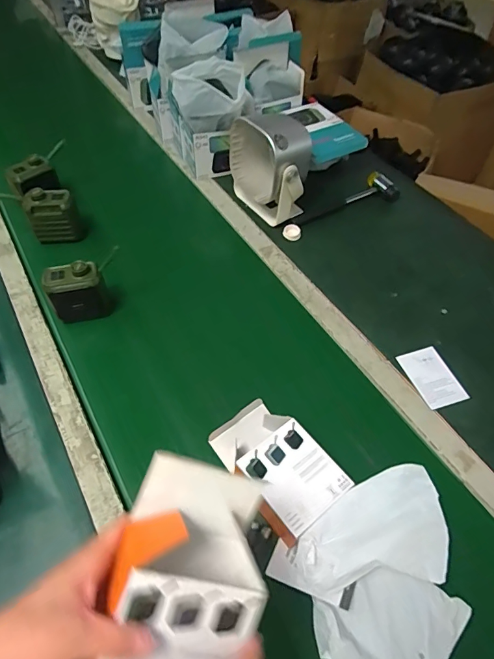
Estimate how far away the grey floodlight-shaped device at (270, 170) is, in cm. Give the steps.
Edge pixels: (271, 113), (271, 227)
Real size ≈ 22.7 cm
Apparent size = 227 − 113 = 114 px
Focal length ≈ 420 px
Distance from the camera = focal length × real size / apparent size = 420 × 22.7 / 114 = 83.6 cm
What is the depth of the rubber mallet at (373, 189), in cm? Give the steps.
Edge pixels: (291, 222), (399, 193)
Real size ≈ 23.7 cm
Apparent size = √((399 − 291)² + (222 − 193)²) = 112 px
Distance from the camera = focal length × real size / apparent size = 420 × 23.7 / 112 = 88.9 cm
